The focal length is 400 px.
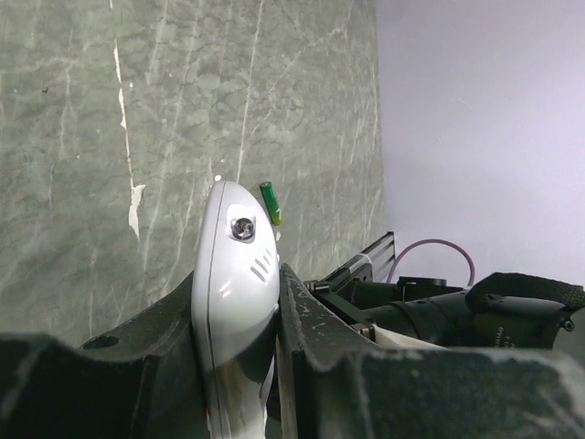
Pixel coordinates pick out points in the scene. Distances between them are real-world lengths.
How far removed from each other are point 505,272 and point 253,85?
1.932 feet

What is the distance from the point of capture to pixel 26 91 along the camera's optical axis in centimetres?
17.4

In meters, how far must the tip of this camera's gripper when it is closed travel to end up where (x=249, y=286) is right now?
0.056

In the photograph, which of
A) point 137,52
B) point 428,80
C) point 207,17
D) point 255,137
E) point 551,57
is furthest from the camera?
point 428,80

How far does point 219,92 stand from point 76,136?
0.135 m

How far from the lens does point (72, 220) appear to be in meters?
0.194

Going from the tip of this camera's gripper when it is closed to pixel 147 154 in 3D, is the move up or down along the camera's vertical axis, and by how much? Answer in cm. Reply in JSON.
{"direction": "up", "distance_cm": 5.9}

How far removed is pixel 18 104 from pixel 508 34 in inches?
28.66

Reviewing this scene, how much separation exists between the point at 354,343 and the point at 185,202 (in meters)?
0.213

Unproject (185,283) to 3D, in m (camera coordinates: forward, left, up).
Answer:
(0.114, 0.032, -0.019)

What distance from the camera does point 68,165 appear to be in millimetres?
192

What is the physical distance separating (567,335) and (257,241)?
0.157m

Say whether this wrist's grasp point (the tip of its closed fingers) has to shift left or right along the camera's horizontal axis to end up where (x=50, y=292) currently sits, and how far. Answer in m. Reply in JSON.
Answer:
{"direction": "left", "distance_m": 0.101}

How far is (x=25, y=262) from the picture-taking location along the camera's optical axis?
173mm

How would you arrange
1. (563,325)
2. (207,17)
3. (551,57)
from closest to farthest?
(563,325), (207,17), (551,57)

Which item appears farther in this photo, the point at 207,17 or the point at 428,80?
the point at 428,80

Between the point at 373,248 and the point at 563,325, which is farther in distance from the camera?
the point at 373,248

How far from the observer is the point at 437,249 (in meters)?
0.769

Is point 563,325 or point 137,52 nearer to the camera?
point 563,325

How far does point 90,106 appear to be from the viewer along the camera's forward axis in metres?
0.204

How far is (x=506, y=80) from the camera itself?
0.674 meters

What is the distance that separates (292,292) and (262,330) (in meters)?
0.017

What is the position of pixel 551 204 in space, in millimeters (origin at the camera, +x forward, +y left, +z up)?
(672, -422, 25)

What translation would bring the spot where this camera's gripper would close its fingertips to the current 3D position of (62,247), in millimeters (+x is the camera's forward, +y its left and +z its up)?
(41, 98, 4)

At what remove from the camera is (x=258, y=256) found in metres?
0.097

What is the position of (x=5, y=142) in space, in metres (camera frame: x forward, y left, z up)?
(0.165, 0.128, 0.034)

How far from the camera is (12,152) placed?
0.551 ft
